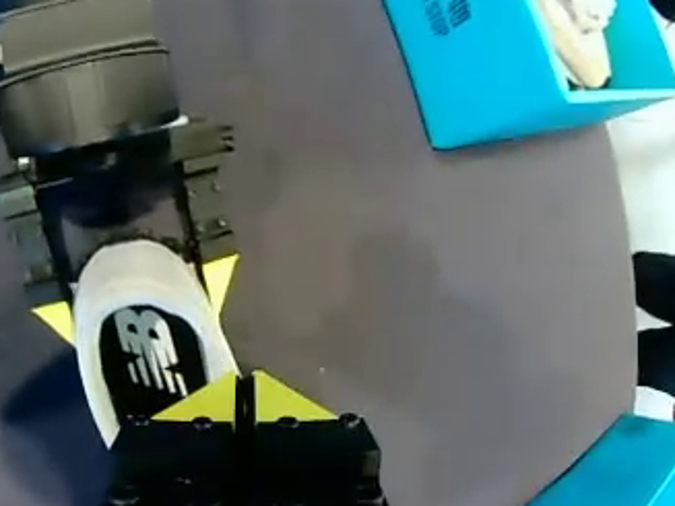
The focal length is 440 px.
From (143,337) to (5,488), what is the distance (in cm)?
17.3

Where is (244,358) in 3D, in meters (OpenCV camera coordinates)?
(-0.061, 0.072, 0.285)

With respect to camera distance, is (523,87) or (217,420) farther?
(523,87)

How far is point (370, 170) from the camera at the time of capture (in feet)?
1.081

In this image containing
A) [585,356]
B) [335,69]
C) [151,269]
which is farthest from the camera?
[585,356]

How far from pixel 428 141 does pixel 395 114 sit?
0.122ft

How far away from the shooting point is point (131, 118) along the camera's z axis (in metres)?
0.141

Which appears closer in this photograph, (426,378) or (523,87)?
(523,87)

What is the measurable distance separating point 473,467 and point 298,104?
0.366 meters

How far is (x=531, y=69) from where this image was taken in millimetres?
243

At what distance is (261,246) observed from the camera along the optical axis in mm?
291

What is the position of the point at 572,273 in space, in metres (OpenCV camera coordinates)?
(0.268, 0.028, 0.440)

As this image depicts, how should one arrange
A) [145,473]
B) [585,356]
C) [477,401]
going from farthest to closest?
[585,356] > [477,401] > [145,473]

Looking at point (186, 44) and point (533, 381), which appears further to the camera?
point (533, 381)

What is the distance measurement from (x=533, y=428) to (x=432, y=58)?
380 millimetres

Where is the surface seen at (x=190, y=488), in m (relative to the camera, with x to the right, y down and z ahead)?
(-0.025, 0.046, 0.071)

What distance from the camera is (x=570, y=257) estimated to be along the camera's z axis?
439 mm

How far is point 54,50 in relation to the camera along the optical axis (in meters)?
0.125

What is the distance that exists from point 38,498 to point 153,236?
214mm

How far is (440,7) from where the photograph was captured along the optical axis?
0.290 meters

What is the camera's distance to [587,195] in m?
0.460

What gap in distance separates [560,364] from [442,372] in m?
0.179

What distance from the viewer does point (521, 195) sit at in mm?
403
